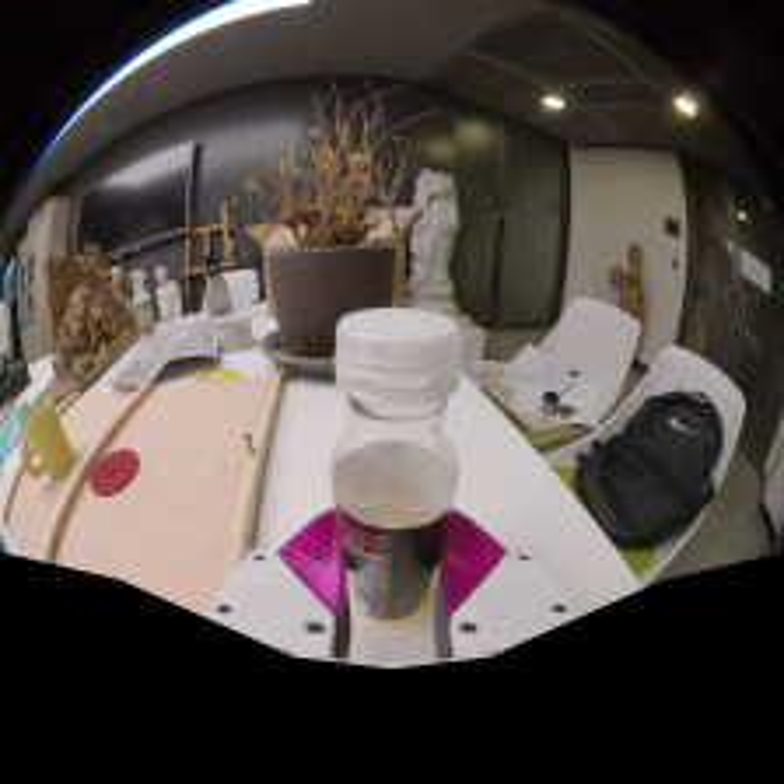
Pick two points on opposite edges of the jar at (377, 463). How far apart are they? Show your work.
Real size ~ 4.1 cm
Opposite edges: (334, 462), (456, 465)
Apparent size = sqrt((456 - 334)**2 + (465 - 462)**2) = 122 px
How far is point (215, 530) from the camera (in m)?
0.214
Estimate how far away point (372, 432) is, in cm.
9.2
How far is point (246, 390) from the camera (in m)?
0.444
